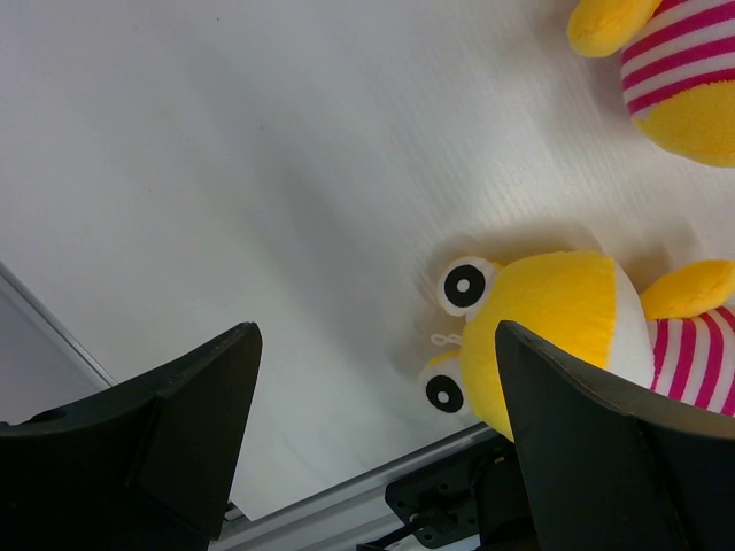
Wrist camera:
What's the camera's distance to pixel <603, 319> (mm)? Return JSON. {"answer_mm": 211}
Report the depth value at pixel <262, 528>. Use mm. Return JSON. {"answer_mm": 396}
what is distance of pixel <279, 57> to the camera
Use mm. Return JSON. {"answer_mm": 248}
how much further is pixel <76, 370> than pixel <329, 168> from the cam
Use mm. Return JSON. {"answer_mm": 91}
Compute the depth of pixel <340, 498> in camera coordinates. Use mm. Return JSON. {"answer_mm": 369}
